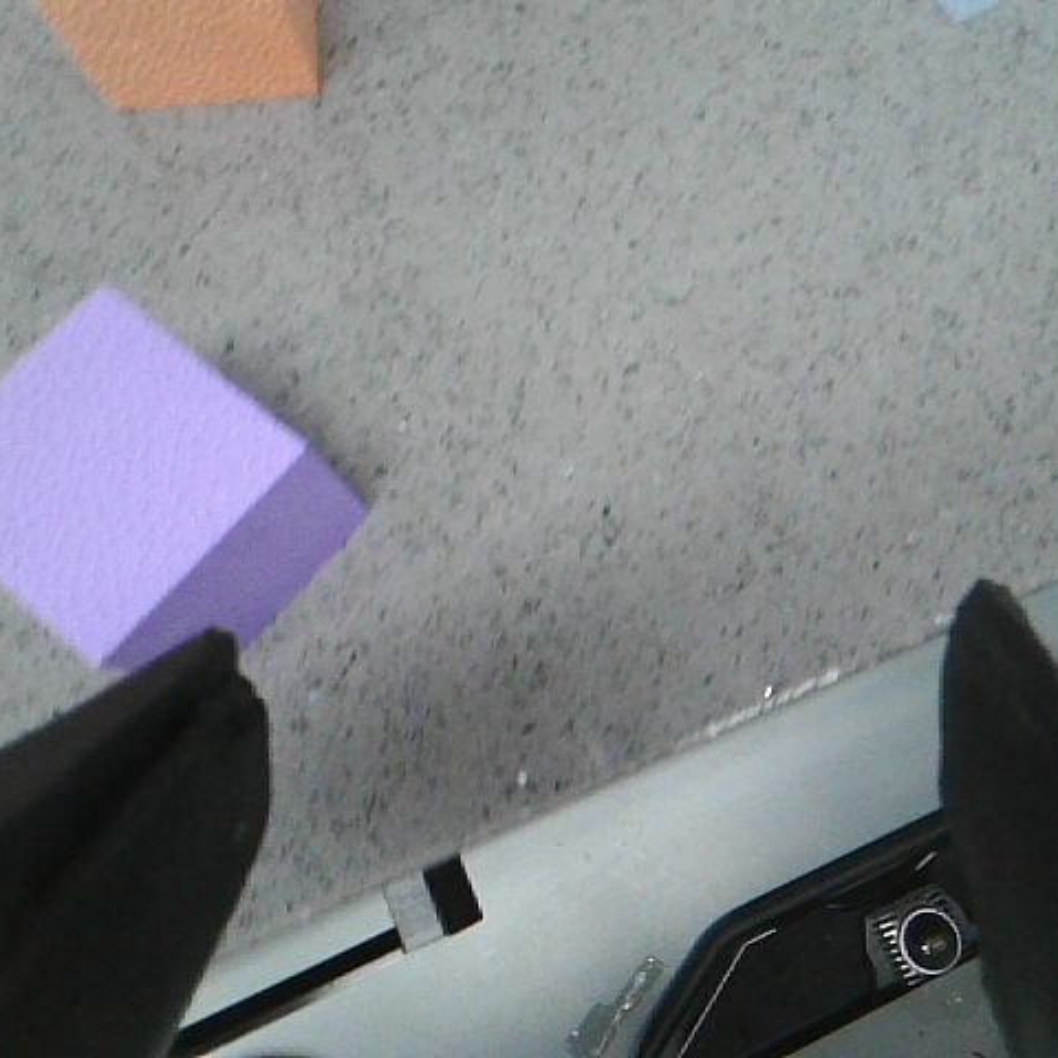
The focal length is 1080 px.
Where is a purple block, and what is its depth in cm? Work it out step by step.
Position in the image: (115, 483)
Edge pixels: (3, 379), (272, 618)
Apparent size = √((272 - 3)² + (618 - 379)²) = 360 px
True size ≈ 7.9 cm
Depth = focal length × true size / apparent size = 1080 × 7.9 / 360 = 23.7 cm
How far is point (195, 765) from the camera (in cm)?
8.7
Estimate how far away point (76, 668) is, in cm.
27.0
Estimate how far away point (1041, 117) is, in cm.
31.9
